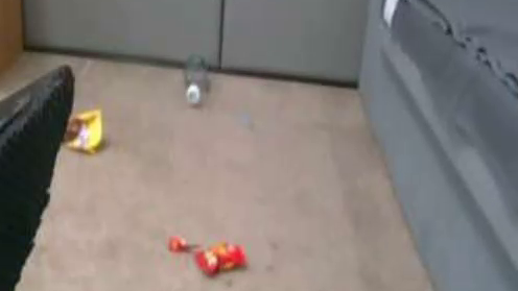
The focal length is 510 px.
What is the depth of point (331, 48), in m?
1.538
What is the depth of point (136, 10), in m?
1.508
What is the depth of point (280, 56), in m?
1.551
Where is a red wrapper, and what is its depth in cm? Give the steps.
Location: (220, 258)
Edges: (197, 265), (244, 252)
Apparent span = √((244 − 197)² + (265 − 252)²) = 49 px
True span ≈ 7.6 cm
Distance from the camera = focal length × true span / apparent span = 510 × 7.6 / 49 = 79.1 cm
